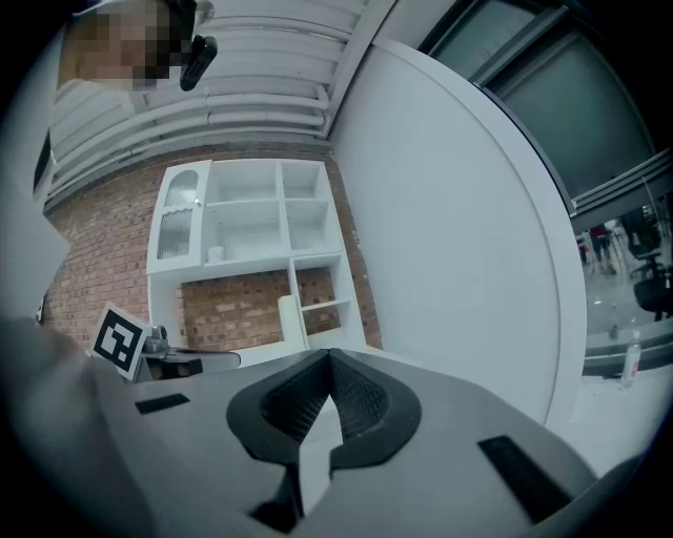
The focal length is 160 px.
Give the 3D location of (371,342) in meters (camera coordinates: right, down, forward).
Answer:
(0.258, 0.518, 1.062)

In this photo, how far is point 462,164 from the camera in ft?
1.51

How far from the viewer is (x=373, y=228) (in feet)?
3.42

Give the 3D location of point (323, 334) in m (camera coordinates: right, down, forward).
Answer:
(-0.073, 0.391, 0.911)

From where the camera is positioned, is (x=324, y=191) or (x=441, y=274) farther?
(x=324, y=191)

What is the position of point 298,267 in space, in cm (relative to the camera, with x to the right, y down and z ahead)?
(-20.7, -1.2, 86.6)

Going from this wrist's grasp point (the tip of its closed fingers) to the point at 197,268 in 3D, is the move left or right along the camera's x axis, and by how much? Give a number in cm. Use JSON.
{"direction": "left", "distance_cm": 60.6}

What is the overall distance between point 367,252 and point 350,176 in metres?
0.66

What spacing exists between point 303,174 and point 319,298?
0.84 m

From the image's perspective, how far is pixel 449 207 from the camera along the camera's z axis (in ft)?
1.83

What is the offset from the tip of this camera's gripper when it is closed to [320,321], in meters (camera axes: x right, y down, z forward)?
(-0.091, 0.276, 0.878)

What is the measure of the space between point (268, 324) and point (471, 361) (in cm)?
105.5

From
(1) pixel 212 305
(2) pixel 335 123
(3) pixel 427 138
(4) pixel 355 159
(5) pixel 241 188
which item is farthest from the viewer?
(2) pixel 335 123

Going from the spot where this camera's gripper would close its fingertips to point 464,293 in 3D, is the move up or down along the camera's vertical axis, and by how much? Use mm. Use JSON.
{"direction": "down", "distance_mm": 46}

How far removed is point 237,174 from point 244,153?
488mm

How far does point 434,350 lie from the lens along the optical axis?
0.69 m

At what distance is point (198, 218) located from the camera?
58.6 cm

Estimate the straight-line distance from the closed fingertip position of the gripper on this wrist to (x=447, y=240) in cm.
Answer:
71.0

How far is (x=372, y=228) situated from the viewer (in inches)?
41.52

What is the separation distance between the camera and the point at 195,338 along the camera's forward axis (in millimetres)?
703

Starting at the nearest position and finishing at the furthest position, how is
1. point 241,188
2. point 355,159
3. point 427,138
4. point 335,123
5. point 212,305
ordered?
point 427,138 < point 212,305 < point 241,188 < point 355,159 < point 335,123

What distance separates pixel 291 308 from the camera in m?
0.66

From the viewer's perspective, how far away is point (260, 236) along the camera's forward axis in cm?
90.1

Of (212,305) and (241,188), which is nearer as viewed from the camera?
(212,305)

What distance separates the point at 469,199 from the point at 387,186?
0.49 metres

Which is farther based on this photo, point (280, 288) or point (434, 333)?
point (280, 288)

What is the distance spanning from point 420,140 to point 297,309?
39.00 inches
